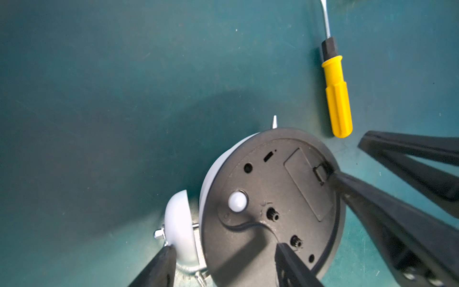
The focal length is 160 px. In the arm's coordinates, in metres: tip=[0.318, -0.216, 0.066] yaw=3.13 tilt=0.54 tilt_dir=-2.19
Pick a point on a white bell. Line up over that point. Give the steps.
White bell: pixel (177, 223)
Where the gripper would land: (226, 245)
Gap right in the picture ≈ -0.027 m
Gap up in the picture ≈ 0.010 m
Picture right, in the arm's axes = (cos(yaw), sin(yaw)) = (cos(3.13), sin(3.13)) = (-1.000, 0.012)
Picture up, in the arm's axes = (-sin(yaw), cos(yaw)) = (-0.012, -1.000)
Move = gap right × picture right + gap up × picture up = -0.027 × (-1.000, 0.012) + 0.010 × (-0.012, -1.000) = (0.027, -0.010) m
Goal = tip + move = (0.318, -0.216) + (0.027, -0.010) = (0.345, -0.226) m
Distance to move = √(0.027² + (-0.010)²) = 0.029 m
Lined up before moving (within 0.02 m)? 0.029 ≥ 0.02, so no
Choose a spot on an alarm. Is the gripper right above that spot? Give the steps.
Alarm: pixel (260, 178)
Where the gripper would land: (226, 245)
Gap right in the picture ≈ 0.024 m
Gap up in the picture ≈ 0.035 m
Picture right, in the arm's axes = (cos(yaw), sin(yaw)) = (cos(3.13), sin(3.13)) = (-1.000, 0.012)
Picture up, in the arm's axes = (-sin(yaw), cos(yaw)) = (-0.012, -1.000)
Move = gap right × picture right + gap up × picture up = 0.024 × (-1.000, 0.012) + 0.035 × (-0.012, -1.000) = (-0.024, -0.035) m
Goal = tip + move = (0.318, -0.216) + (-0.024, -0.035) = (0.294, -0.251) m
Distance to move = √((-0.024)² + (-0.035)²) = 0.042 m
Lined up (within 0.02 m)? 0.042 ≥ 0.02, so no
